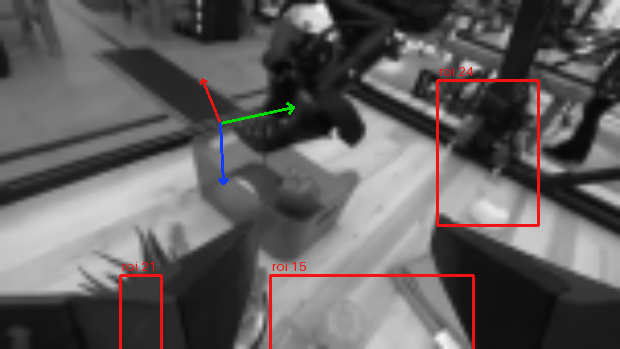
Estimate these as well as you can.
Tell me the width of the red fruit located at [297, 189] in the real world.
Side to side, the width of the red fruit located at [297, 189] is about 0.057 m.

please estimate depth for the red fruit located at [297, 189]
Looking through the camera, the red fruit located at [297, 189] is about 0.421 m away.

